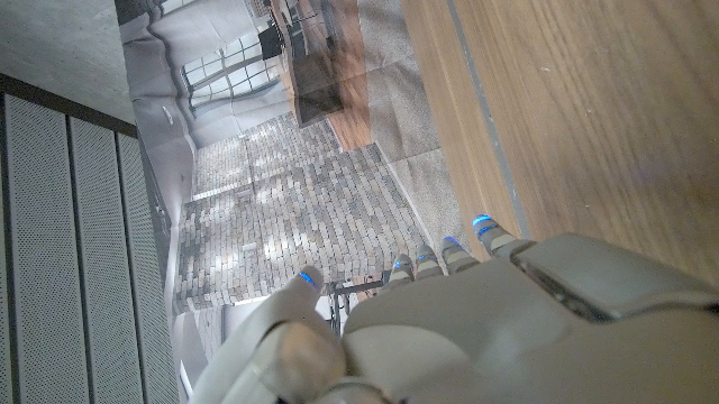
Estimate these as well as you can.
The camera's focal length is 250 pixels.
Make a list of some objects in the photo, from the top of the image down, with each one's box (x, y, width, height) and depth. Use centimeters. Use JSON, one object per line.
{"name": "black monitor", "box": [258, 25, 25, 34], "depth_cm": 66.5}
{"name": "window", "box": [183, 33, 96, 77], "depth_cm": 68.1}
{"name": "grey perforated panel", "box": [71, 119, 72, 284], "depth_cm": 112.7}
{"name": "grey perforated panel", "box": [118, 135, 61, 268], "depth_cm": 127.9}

